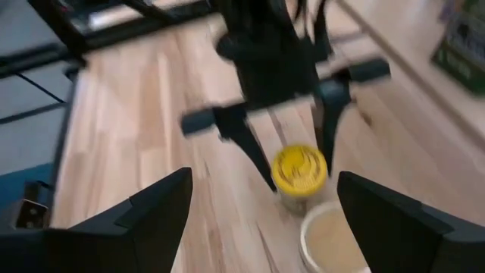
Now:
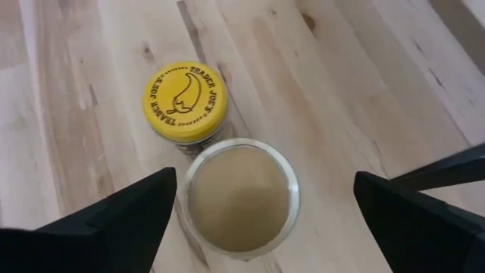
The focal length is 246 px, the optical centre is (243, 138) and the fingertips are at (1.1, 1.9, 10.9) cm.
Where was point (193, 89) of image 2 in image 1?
[306, 163]
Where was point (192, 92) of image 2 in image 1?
[305, 165]
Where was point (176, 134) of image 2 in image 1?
[294, 192]
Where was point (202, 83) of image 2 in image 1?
[310, 160]
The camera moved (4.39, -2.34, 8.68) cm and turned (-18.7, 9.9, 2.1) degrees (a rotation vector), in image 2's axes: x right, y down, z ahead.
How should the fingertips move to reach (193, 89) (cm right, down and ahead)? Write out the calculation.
In image 1: (306, 163)
Lens distortion: small
Corrected for the turn = (306, 163) rotated by (18.7, -9.9, -2.1) degrees = (262, 80)
Shift in x = 262 - 193 = 69 px
Pixels from centre = 262 - 243 = 19 px
Depth = (focal length * move right - pixels from centre * move ahead) / shift = (246 * 4.39 - 19 * 8.68) / 69 = (1079.94 - 164.92) / 69 = 915.02 / 69 = 13.3 cm
Right of the camera = (x - centre x) * depth / focal length = (193 - 243) * 13.3 / 246 = -2.7 cm
Down from the camera = (y - centre y) * depth / focal length = (89 - 138) * 13.3 / 246 = -2.6 cm
From the fingertips = (right, down, depth) - fingertips = (-2.7, -2.6, 13.3) - (1.1, 1.9, 10.9) = (-3.8, -4.5, 2.4) cm
Is that point where the fingertips would close? no
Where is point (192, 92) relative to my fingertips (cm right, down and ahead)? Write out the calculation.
In image 1: (305, 165)
Lens distortion: small
Corrected for the turn = (305, 165) rotated by (18.7, -9.9, -2.1) degrees = (261, 82)
Shift in x = 261 - 192 = 69 px
Pixels from centre = 261 - 243 = 18 px
Depth = (focal length * move right - pixels from centre * move ahead) / shift = (246 * 4.39 - 18 * 8.68) / 69 = (1079.94 - 156.24) / 69 = 923.7 / 69 = 13.4 cm
Right of the camera = (x - centre x) * depth / focal length = (192 - 243) * 13.4 / 246 = -2.8 cm
Down from the camera = (y - centre y) * depth / focal length = (92 - 138) * 13.4 / 246 = -2.5 cm
From the fingertips = (right, down, depth) - fingertips = (-2.8, -2.5, 13.4) - (1.1, 1.9, 10.9) = (-3.9, -4.4, 2.5) cm
Is that point where the fingertips would close? no
